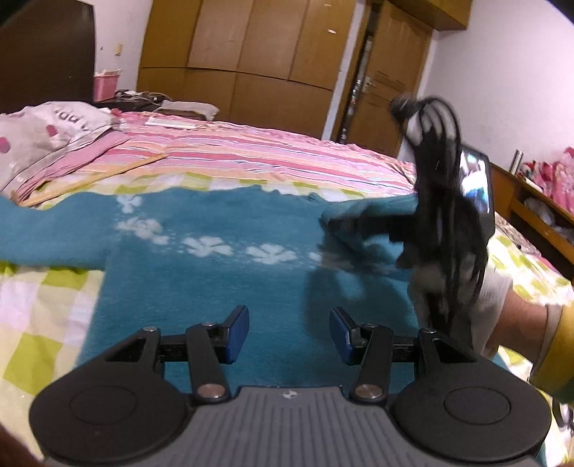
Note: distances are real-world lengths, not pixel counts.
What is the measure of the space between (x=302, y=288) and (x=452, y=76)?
305.9 cm

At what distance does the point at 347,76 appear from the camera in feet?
7.521

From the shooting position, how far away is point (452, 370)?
2.42 inches

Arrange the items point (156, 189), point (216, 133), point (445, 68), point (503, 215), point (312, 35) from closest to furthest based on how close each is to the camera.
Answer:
point (156, 189)
point (216, 133)
point (503, 215)
point (312, 35)
point (445, 68)

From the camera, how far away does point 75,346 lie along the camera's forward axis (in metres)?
0.156

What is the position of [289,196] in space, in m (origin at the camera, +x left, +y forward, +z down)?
(-0.002, 0.447, -0.089)

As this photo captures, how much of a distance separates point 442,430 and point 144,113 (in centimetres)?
134.5

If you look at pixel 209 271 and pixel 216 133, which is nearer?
pixel 209 271

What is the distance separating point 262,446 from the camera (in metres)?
0.043

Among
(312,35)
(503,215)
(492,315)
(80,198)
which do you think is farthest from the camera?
(312,35)

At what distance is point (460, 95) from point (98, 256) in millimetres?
3005

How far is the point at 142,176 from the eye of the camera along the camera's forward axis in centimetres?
47.9

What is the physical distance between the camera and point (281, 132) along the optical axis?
3.731 feet

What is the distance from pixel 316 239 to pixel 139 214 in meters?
0.238

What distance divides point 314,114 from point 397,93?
3.823ft

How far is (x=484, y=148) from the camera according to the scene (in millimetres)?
1758

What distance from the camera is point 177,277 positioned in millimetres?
231

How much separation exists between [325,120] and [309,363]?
2.321m

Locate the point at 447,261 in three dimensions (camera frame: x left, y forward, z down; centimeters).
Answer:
(-11.4, 16.6, 0.9)

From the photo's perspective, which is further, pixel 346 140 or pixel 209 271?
pixel 346 140

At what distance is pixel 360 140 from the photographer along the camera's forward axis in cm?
266.2

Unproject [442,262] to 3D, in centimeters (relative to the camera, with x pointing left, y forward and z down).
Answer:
(-11.2, 17.2, 1.0)

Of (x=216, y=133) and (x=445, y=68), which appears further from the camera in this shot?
(x=445, y=68)
